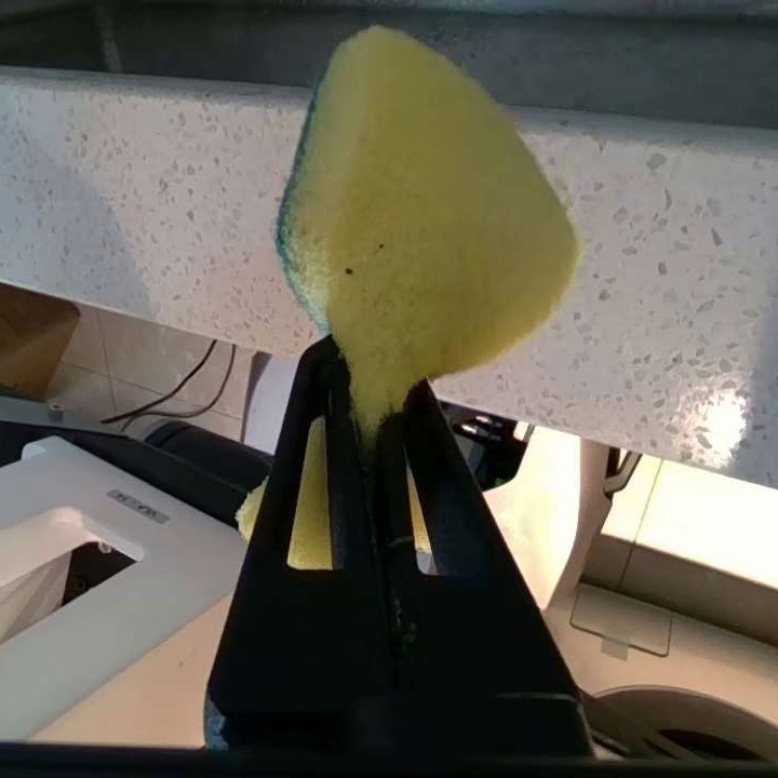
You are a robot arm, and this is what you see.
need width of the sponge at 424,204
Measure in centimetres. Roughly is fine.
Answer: Somewhere near 5 centimeters.
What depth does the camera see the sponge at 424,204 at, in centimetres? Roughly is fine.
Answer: Roughly 13 centimeters from the viewpoint.
